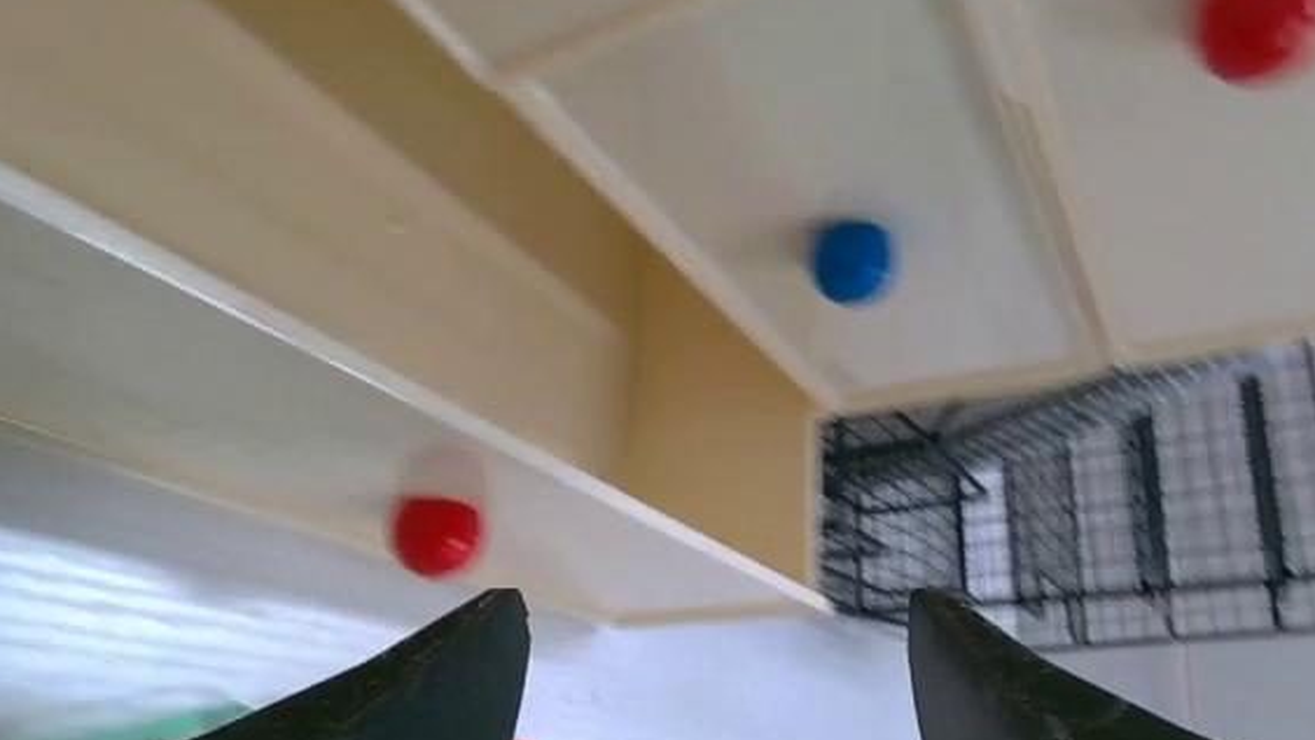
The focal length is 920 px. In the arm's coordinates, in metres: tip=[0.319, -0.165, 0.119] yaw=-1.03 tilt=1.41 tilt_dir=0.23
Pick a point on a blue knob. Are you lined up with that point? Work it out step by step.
Blue knob: at (851, 250)
Spot straight below the gripper: (279, 661)
Error right in the image: about 0.034 m
Error up in the image: about 0.084 m
Image right, in the arm's axes = (cos(yaw), sin(yaw)) = (cos(-1.03), sin(-1.03)) = (0.515, -0.857)
Image up, in the arm's axes = (-sin(yaw), cos(yaw)) = (0.857, 0.515)
Move = error right * image right + error up * image up = 0.034 * (0.515, -0.857) + 0.084 * (0.857, 0.515) = (0.089, 0.014) m
New position = tip + move = (0.319, -0.165) + (0.089, 0.014) = (0.408, -0.151) m
Distance to move = sqrt(0.089^2 + 0.014^2) = 0.090 m
Lined up (within 0.02 m)? 0.090 >= 0.02, so no
